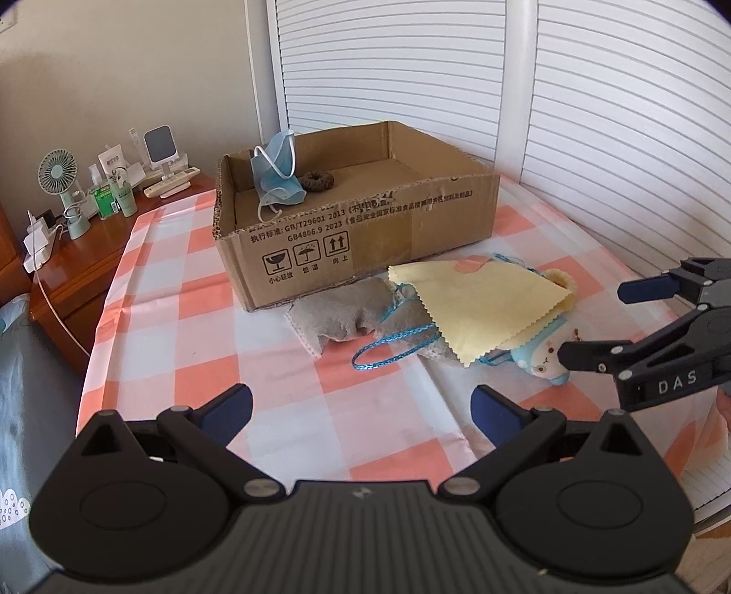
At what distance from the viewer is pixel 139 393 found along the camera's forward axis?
0.22 metres

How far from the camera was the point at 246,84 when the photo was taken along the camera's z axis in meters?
0.83

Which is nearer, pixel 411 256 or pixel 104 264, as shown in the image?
pixel 411 256

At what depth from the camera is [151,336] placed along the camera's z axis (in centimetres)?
25.9

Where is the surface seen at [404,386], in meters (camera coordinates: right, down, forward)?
(0.028, 0.053, 0.217)

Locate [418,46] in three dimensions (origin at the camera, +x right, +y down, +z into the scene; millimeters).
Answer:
(106, -480, 494)

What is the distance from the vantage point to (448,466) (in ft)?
0.57

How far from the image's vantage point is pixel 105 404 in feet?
0.67

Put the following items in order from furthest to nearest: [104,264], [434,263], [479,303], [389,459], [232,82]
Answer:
[232,82], [104,264], [434,263], [479,303], [389,459]

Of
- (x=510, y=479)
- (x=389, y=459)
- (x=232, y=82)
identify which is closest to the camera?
(x=510, y=479)

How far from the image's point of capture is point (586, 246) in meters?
0.32

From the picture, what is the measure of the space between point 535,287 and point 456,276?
2.58 inches

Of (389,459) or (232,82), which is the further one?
(232,82)

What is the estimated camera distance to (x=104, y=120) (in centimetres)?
59.7

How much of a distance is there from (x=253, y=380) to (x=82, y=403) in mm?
168

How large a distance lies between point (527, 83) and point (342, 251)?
0.39m

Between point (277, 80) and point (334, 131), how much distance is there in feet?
2.11

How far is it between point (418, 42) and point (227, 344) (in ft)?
1.99

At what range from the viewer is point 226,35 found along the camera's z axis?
0.69 m

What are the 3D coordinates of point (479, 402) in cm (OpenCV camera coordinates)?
(4.4, 3.7, 12.0)

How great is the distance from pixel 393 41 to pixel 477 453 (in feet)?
2.29

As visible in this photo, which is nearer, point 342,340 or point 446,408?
point 446,408

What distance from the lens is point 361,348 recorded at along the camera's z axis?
23.7 centimetres
